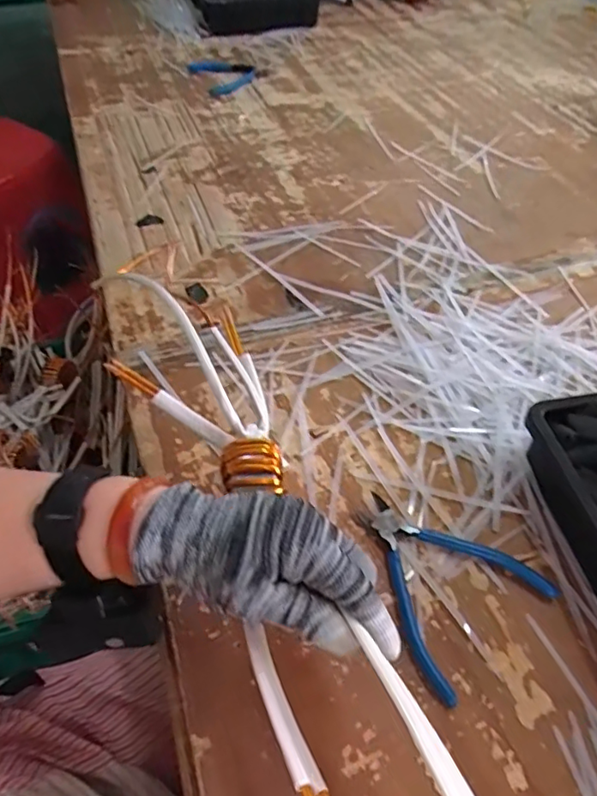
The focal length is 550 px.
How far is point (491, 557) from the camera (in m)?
0.407
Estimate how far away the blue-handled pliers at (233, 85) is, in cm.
97.7
